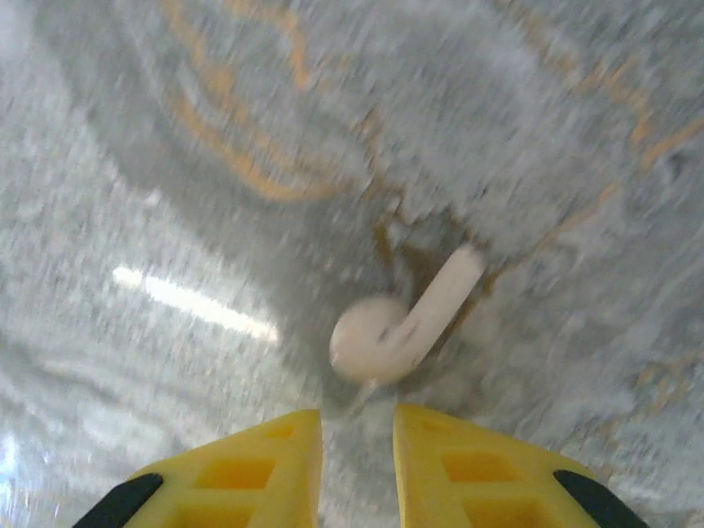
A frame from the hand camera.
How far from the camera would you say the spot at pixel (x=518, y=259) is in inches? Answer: About 3.1 in from the camera.
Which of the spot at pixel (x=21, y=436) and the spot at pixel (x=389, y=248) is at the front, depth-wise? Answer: I'd say the spot at pixel (x=389, y=248).
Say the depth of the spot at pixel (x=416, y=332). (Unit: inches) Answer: That's 3.2 in.
